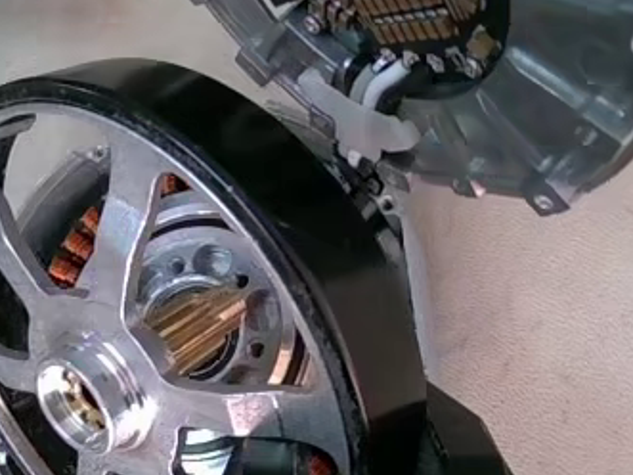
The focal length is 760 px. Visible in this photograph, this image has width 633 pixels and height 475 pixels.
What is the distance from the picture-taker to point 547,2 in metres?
0.08

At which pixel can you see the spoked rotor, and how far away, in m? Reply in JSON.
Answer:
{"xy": [171, 341], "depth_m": 0.094}

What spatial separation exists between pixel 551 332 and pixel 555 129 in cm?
6.4

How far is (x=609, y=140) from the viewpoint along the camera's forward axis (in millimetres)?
88

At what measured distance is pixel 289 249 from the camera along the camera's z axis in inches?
3.05

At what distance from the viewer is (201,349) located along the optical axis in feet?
0.31

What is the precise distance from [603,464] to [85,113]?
109 millimetres

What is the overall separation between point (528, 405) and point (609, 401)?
0.046 ft

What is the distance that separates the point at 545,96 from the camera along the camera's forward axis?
0.09 meters

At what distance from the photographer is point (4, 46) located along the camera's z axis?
0.21m

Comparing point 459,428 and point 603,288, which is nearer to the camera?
point 459,428

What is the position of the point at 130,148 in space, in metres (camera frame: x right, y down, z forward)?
(-0.020, -0.010, 0.084)

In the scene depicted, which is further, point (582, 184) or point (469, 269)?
point (469, 269)

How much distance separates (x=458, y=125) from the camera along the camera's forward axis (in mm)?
108

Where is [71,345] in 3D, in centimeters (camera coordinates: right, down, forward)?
(-3.1, 1.4, 9.4)

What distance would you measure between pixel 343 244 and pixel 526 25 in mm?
31

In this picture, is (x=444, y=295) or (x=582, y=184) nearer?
(x=582, y=184)

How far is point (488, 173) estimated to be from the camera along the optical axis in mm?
109
